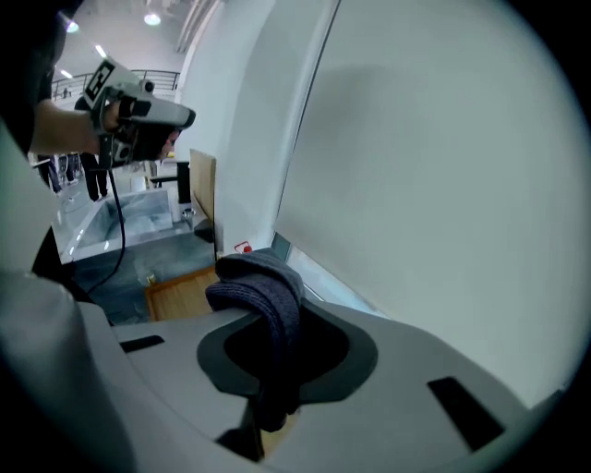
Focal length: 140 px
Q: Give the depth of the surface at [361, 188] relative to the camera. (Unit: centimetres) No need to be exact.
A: about 33 cm
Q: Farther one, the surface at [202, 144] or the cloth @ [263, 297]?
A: the surface at [202, 144]
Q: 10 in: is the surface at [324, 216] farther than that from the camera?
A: yep
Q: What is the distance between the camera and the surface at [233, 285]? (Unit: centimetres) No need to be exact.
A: about 9 cm
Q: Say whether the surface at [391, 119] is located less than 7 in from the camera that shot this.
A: nope
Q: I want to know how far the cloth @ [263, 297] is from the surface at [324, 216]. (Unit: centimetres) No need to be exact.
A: about 37 cm
